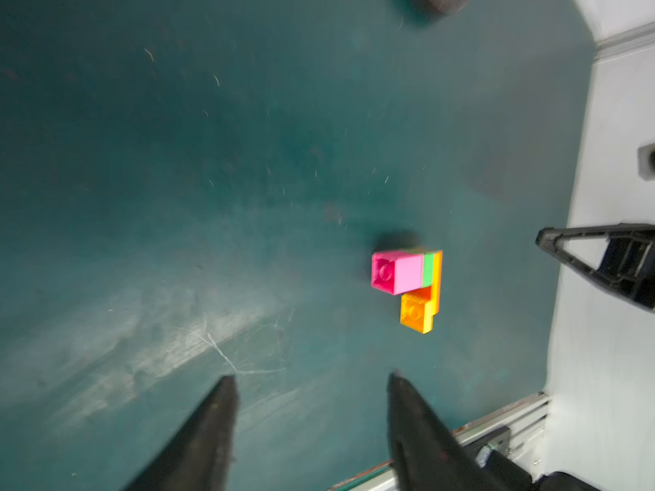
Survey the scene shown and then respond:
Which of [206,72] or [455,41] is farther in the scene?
[455,41]

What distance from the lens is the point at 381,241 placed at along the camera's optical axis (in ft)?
0.916

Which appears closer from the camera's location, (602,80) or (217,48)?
(217,48)

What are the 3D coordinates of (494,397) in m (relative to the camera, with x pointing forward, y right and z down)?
(0.469, 0.271, 0.231)

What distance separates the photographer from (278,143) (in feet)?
0.679

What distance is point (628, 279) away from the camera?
26.1 cm

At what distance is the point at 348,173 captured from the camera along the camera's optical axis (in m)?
0.248

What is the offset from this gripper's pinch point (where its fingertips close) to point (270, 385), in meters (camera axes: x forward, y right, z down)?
(0.131, -0.043, 0.059)

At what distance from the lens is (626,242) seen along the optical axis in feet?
0.879

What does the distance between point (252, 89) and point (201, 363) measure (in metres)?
0.186

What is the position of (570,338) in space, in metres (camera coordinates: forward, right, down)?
(0.593, 0.499, 0.178)

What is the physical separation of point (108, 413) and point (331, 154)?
9.05 inches

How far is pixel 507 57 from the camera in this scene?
38.1 centimetres

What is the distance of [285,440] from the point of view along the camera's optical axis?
0.242m

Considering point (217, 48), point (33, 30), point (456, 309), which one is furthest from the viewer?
point (456, 309)

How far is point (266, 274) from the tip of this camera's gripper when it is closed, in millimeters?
128

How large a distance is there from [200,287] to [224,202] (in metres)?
0.057

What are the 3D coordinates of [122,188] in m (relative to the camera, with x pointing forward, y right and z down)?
(0.156, -0.121, -0.032)

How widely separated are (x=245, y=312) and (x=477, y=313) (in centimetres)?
34.3

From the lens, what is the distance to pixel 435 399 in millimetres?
370

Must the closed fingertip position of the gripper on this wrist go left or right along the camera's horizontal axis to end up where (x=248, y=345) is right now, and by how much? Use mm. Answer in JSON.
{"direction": "left", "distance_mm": 57}

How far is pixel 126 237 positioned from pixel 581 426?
2.714 ft

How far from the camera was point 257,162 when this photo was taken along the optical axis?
19.9cm

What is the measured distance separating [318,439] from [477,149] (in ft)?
1.195

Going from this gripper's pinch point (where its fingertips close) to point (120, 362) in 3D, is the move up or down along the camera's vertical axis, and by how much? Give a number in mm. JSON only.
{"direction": "down", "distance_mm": 20}

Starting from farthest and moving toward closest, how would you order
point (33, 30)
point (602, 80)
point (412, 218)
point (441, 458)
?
point (602, 80)
point (412, 218)
point (33, 30)
point (441, 458)

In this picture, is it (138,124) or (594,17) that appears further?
(594,17)
